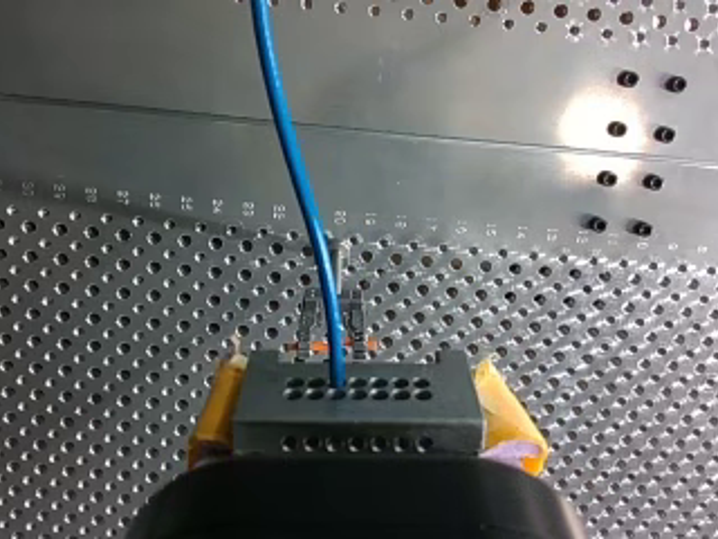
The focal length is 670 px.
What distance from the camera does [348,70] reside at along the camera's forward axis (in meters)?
0.415

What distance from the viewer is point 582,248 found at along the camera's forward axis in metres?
0.450

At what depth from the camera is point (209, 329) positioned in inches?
18.15

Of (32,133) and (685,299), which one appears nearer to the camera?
(32,133)

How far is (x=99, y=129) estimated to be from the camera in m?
0.420

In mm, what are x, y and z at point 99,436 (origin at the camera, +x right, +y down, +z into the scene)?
(-185, 120, 479)

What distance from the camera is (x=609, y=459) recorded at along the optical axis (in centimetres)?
49.5

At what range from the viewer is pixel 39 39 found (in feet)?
1.328

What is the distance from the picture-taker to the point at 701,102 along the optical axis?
0.426 meters

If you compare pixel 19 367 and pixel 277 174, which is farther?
pixel 19 367

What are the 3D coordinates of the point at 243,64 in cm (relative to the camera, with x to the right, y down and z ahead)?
(-7.0, -12.4, 41.2)

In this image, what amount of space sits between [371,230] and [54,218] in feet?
0.670

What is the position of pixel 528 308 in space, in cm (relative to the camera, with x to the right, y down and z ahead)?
(11.5, 2.7, 46.1)

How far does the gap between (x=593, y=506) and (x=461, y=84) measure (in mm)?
324

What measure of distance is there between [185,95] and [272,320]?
0.506 feet

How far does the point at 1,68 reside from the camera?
0.409 metres

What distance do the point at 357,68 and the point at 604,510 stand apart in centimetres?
36.7

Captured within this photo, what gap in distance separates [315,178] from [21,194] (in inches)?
7.37

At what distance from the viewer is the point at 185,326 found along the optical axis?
461mm

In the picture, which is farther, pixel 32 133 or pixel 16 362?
pixel 16 362

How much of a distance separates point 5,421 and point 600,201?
17.10 inches
